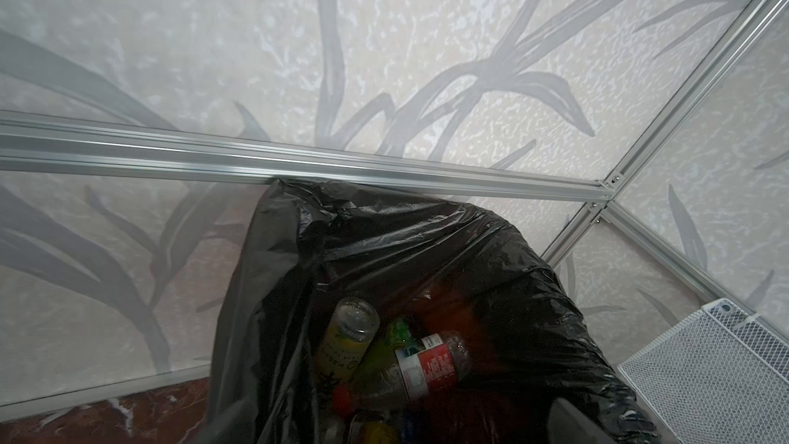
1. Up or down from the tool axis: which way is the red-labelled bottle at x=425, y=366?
The gripper should go down.
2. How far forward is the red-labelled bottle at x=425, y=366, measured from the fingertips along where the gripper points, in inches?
Estimated 9 in.
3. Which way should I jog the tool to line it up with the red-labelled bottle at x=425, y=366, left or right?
It's right for the red-labelled bottle at x=425, y=366.
